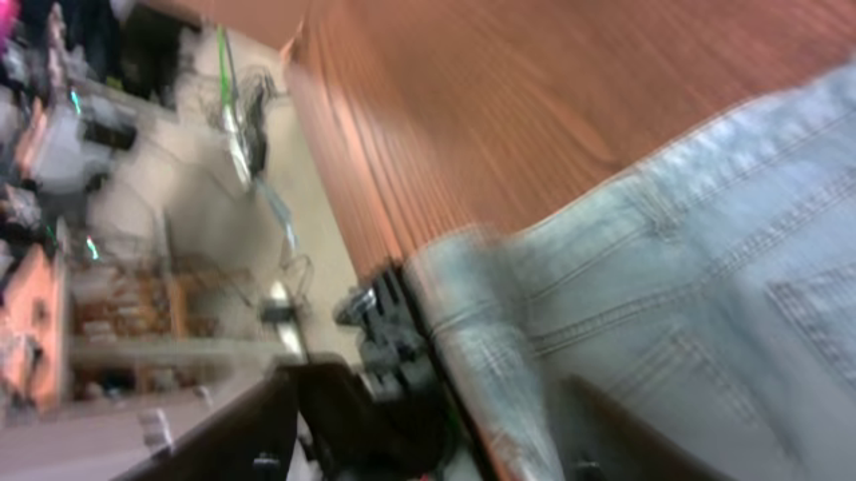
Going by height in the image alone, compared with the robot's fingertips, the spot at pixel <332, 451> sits lower.
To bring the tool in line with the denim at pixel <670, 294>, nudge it right.
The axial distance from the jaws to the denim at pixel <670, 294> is 7 inches.
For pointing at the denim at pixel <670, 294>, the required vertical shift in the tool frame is down.
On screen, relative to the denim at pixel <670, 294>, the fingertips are lower.
